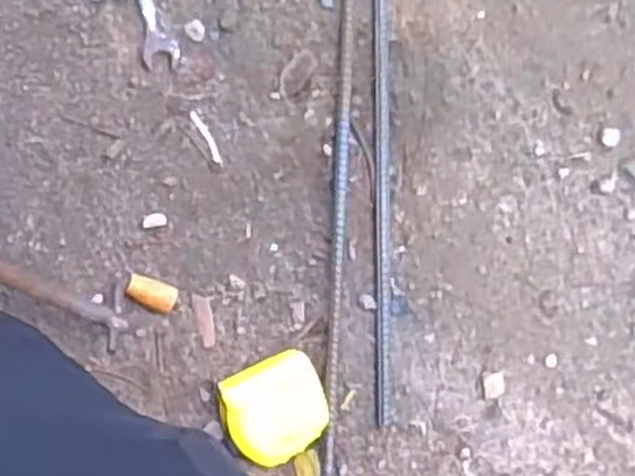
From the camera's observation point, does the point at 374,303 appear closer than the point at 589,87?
Yes

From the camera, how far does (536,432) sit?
2.703ft

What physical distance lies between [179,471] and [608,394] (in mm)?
535

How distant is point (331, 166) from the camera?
77.9cm

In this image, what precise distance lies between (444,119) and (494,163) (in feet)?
0.20

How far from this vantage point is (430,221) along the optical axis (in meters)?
0.81

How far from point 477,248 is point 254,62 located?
10.32 inches

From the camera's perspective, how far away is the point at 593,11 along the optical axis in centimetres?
87.2

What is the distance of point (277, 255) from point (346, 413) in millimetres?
152

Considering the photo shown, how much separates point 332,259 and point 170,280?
14.4 centimetres

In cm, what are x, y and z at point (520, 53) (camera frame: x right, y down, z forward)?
(17.8, -16.6, 84.8)

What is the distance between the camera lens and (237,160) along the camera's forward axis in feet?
2.49

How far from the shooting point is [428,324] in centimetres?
80.1

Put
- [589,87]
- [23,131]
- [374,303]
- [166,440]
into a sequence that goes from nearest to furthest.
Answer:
[166,440] → [23,131] → [374,303] → [589,87]

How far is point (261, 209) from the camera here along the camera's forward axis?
76.1cm

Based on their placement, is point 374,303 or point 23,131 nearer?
point 23,131

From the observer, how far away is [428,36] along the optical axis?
0.82m

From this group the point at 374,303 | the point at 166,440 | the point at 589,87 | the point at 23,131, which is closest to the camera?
the point at 166,440

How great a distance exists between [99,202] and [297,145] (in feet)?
0.59

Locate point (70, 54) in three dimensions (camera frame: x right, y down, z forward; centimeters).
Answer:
(-21.3, -15.8, 72.5)

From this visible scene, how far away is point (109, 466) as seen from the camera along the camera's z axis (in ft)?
1.40

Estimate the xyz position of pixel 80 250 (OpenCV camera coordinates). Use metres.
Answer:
(-0.202, 0.011, 0.711)
